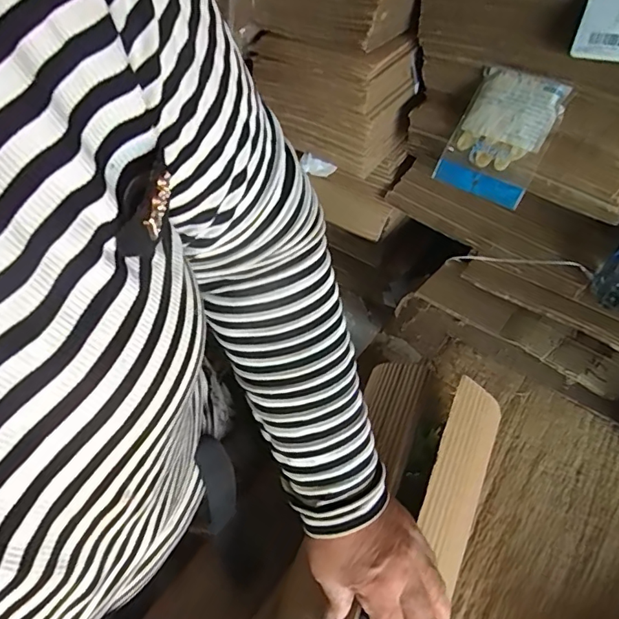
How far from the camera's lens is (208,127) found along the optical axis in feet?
0.72

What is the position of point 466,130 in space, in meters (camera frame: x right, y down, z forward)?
(0.230, -0.263, 0.714)

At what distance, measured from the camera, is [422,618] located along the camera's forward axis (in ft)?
1.20

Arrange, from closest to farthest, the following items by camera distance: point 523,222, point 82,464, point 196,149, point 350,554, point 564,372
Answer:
point 82,464
point 196,149
point 350,554
point 564,372
point 523,222

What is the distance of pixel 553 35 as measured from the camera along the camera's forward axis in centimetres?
63.4

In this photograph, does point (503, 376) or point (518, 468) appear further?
point (503, 376)

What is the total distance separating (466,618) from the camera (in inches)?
19.82

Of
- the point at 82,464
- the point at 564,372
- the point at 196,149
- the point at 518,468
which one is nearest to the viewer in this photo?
the point at 82,464

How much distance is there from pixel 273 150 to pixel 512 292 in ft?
1.74

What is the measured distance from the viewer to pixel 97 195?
6.49 inches

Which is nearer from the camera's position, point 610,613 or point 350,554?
point 350,554

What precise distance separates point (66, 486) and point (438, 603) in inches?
12.45

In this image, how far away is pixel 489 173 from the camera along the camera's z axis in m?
0.70

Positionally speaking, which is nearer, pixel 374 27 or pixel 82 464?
pixel 82 464

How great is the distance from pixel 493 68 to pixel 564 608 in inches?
26.36

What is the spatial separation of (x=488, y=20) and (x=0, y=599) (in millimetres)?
809

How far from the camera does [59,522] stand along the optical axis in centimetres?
18.9

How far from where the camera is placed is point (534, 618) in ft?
1.63

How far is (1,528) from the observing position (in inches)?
6.59

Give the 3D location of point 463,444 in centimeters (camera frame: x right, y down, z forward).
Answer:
(15.5, 13.5, 49.7)

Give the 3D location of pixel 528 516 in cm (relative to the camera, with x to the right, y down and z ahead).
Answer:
(24.7, 23.2, 55.6)

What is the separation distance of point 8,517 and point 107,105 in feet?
0.45

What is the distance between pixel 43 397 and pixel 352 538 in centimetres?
27.2
